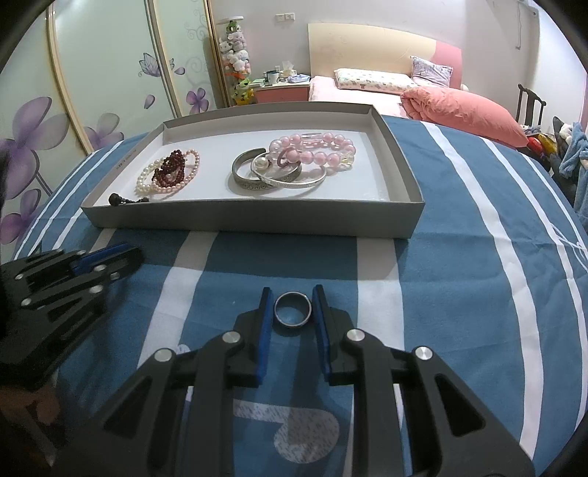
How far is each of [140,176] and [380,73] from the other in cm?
199.7

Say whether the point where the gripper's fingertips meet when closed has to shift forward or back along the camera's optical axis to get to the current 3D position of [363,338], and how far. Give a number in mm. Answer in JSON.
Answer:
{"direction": "back", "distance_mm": 53}

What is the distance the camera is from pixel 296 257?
5.83 inches

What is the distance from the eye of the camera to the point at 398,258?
0.140 metres

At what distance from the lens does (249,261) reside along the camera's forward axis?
14.9 centimetres

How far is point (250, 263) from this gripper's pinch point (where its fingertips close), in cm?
4.0

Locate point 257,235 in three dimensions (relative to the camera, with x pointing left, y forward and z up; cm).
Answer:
(2.5, 16.3, 0.3)

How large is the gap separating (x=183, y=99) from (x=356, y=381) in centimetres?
181.1

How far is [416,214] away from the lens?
12.8 cm

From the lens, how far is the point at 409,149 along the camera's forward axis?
0.231 meters

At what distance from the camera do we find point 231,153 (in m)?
0.245

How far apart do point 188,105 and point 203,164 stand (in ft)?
5.257

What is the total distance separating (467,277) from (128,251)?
24.9 cm

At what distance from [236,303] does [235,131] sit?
249 mm

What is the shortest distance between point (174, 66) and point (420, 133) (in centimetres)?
166.0

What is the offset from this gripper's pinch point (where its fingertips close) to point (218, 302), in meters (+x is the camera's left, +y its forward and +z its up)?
(0.047, 0.002, -0.003)

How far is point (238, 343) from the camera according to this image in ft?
0.240

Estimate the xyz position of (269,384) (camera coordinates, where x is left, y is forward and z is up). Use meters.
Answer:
(0.012, 0.098, -0.075)

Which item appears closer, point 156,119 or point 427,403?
point 427,403

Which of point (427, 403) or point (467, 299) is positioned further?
point (467, 299)

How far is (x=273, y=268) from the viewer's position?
0.144 meters

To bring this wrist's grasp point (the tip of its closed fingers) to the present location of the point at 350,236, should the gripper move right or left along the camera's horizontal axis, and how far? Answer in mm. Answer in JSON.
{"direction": "right", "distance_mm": 39}

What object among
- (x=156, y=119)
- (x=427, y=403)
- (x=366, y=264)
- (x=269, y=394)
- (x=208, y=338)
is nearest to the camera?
(x=427, y=403)

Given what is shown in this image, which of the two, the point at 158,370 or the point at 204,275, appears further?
the point at 204,275

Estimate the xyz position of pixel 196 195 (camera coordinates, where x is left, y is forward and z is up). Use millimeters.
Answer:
(93, 199, 42)

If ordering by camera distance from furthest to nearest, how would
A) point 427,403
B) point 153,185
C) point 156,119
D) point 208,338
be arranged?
point 156,119
point 153,185
point 208,338
point 427,403

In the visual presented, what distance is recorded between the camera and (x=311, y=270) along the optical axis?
0.141m
